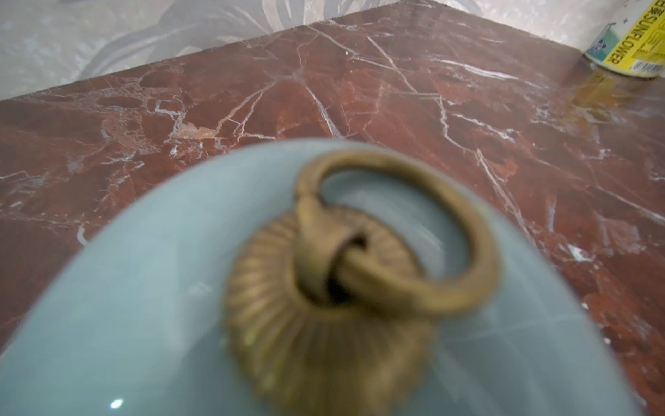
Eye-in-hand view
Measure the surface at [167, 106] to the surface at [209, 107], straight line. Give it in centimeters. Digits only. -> 3.6
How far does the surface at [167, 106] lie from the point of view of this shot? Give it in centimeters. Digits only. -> 20.4
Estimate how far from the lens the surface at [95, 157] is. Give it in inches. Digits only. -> 6.4
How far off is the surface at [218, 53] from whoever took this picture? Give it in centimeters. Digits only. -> 26.9
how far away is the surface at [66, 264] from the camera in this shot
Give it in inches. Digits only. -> 4.6
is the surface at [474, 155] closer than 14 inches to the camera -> yes
